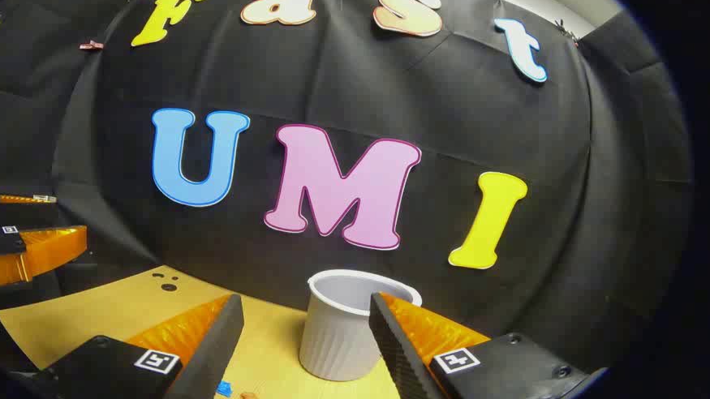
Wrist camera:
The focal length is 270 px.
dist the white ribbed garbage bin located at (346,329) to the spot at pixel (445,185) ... 0.447 meters
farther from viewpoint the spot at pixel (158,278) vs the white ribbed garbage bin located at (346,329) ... the spot at pixel (158,278)
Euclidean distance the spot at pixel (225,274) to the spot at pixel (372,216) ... 0.501 meters
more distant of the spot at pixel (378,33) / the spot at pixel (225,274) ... the spot at pixel (225,274)
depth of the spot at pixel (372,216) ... 0.649 meters
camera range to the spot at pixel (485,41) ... 0.567 meters
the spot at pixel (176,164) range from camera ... 0.630 meters
